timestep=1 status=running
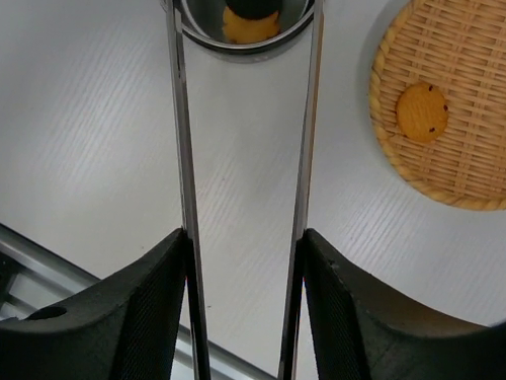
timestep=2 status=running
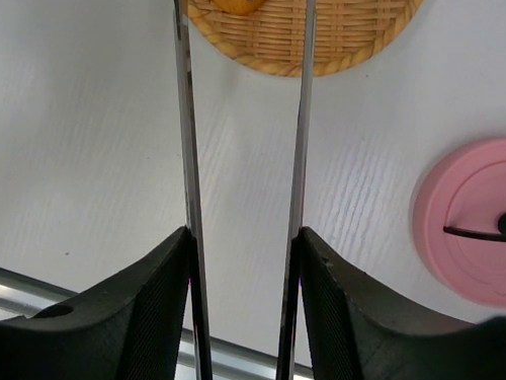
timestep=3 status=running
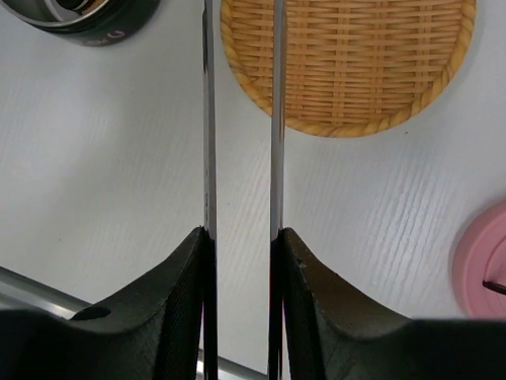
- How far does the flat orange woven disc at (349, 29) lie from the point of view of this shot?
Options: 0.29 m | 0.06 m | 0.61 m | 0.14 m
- 0.29 m
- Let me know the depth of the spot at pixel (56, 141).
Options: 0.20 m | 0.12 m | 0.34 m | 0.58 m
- 0.34 m
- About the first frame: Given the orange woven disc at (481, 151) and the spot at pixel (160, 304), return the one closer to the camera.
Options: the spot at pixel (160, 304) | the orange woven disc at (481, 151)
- the spot at pixel (160, 304)
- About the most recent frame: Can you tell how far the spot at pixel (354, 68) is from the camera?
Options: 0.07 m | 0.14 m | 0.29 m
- 0.29 m
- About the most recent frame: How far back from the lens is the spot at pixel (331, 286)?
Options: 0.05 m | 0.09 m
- 0.09 m
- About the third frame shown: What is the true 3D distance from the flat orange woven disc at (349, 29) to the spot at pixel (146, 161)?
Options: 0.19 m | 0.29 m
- 0.19 m
